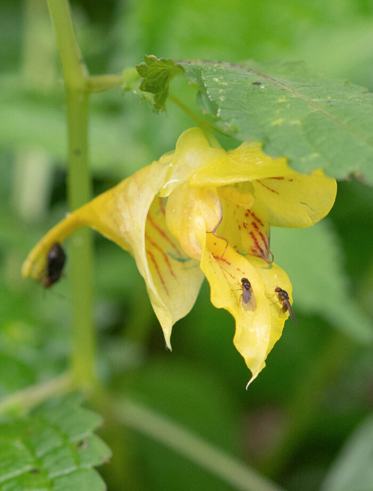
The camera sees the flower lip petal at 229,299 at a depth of 0.073 metres.
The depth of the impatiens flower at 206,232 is 0.077 metres.
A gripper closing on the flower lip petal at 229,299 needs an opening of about 0.007 metres.
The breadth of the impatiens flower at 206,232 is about 0.020 metres.
